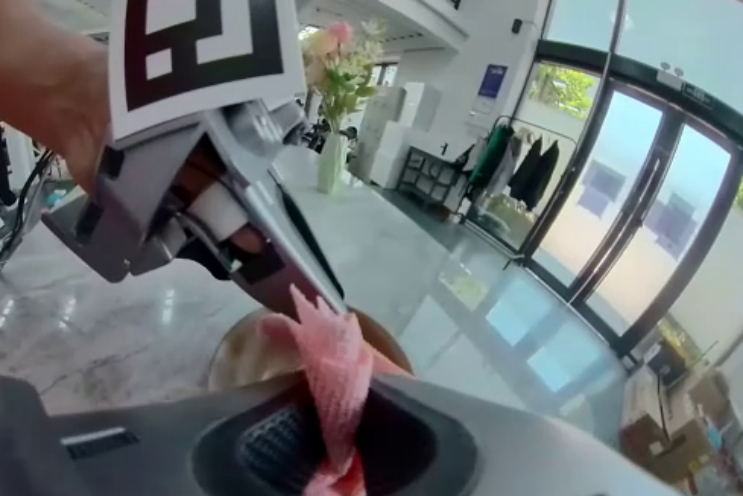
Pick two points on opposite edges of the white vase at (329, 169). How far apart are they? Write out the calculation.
Actual span ≈ 11.9 cm
Opposite edges: (326, 192), (336, 133)
Apparent span = √((336 − 326)² + (192 − 133)²) = 60 px
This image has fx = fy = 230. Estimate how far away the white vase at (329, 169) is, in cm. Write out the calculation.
Depth = focal length × actual span ÷ apparent span = 230 × 11.9 ÷ 60 = 45.6 cm
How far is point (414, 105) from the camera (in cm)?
298.9
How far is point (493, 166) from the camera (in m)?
2.177
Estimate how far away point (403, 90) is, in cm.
309.9
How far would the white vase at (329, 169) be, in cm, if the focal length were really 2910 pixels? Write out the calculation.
Depth = focal length × actual span ÷ apparent span = 2910 × 11.9 ÷ 60 = 577.1 cm
